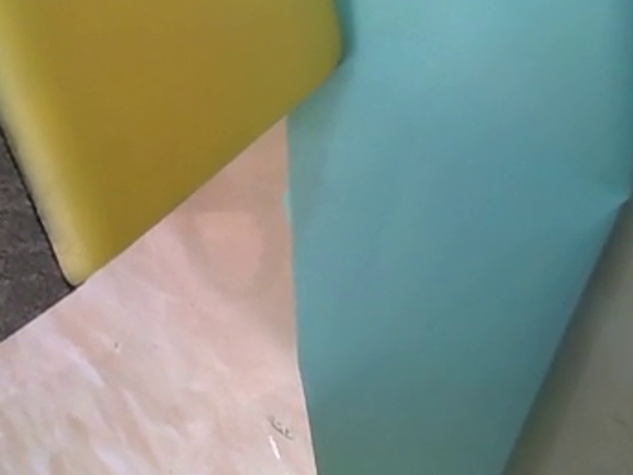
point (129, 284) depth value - 15 centimeters.
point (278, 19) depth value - 8 centimeters.
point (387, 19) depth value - 8 centimeters.
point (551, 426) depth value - 9 centimeters.
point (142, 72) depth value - 7 centimeters.
